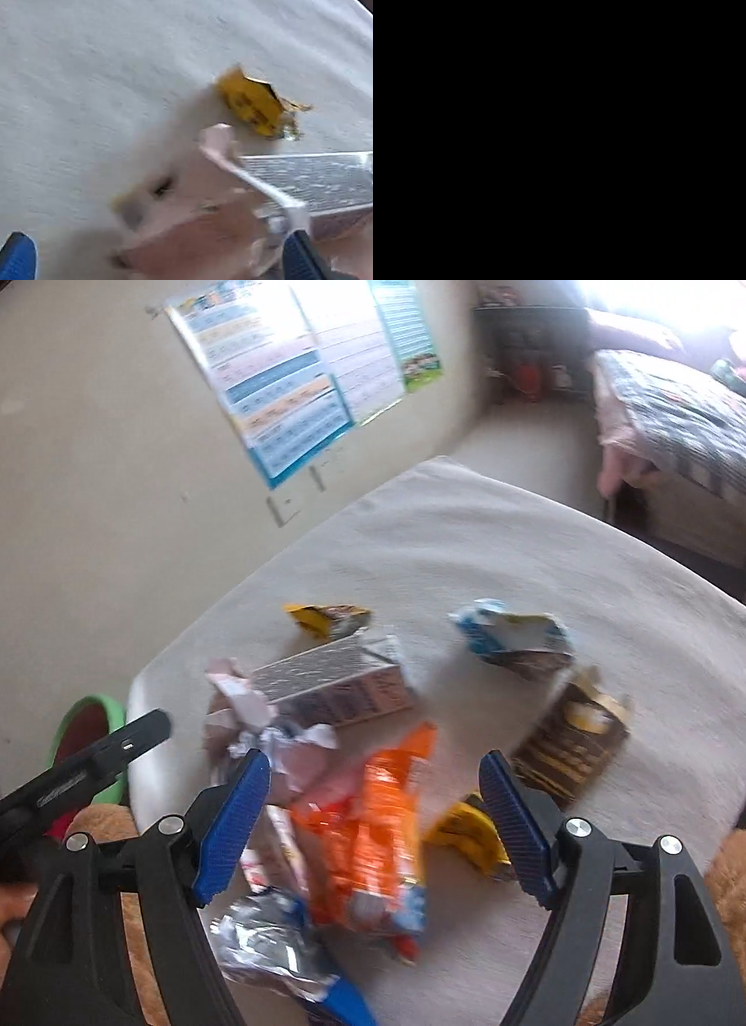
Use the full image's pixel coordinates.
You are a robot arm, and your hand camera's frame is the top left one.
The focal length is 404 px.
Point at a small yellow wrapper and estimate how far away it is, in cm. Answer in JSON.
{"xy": [253, 105], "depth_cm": 24.9}
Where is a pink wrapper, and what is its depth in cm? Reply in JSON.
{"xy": [197, 238], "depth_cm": 15.9}
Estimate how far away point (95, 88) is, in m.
0.25
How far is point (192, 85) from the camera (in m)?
0.28
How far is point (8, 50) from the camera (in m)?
0.25
